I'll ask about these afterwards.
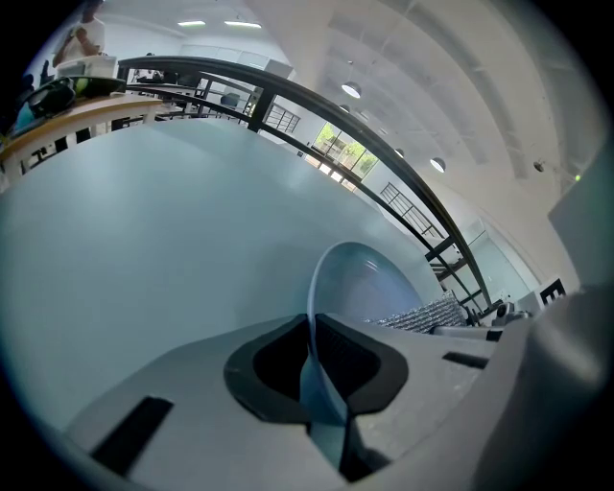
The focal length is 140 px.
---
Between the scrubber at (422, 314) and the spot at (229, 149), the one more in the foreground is the scrubber at (422, 314).
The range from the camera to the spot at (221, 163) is 23.3cm.
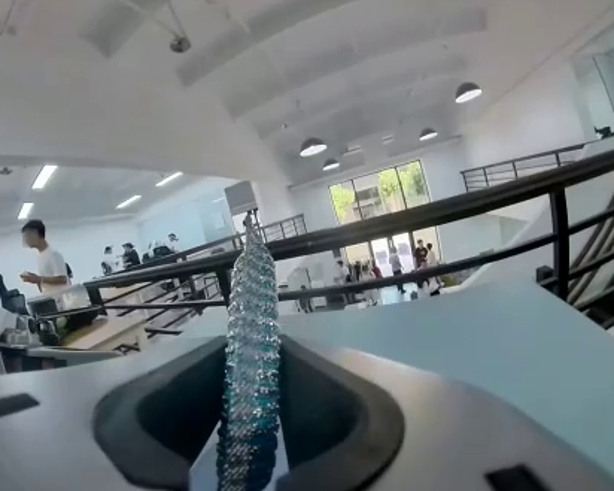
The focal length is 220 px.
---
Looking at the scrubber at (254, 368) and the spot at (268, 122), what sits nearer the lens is the scrubber at (254, 368).
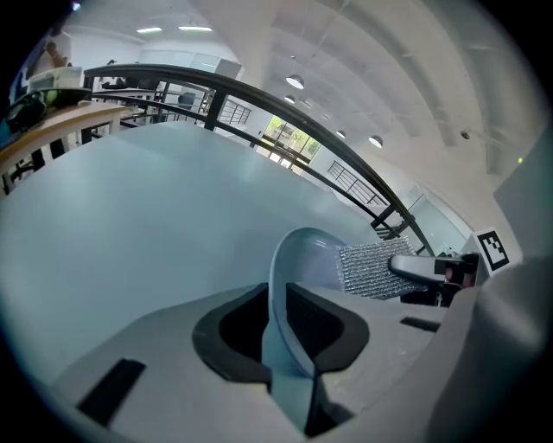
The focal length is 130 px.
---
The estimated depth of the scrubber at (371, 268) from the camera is 15.4cm.
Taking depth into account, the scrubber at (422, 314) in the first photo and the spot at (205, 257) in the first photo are 23.6cm apart.
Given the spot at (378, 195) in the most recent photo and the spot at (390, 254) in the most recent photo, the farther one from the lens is the spot at (378, 195) in the most recent photo.
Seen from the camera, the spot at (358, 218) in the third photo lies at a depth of 68.3cm.
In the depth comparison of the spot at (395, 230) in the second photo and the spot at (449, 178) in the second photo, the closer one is the spot at (395, 230) in the second photo.
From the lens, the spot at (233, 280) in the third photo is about 14.3cm away.
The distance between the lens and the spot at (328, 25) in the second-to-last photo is 267.3cm.
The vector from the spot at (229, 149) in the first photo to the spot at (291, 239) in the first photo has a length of 28.9cm.
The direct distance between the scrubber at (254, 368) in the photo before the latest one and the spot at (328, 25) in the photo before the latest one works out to 434.5cm.
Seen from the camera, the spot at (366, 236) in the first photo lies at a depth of 36.8cm.
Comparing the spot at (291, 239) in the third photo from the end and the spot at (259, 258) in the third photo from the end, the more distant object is the spot at (291, 239) in the third photo from the end.
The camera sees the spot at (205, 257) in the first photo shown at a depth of 12.0cm.
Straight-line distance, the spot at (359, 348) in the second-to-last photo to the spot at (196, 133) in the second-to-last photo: 391.8cm.
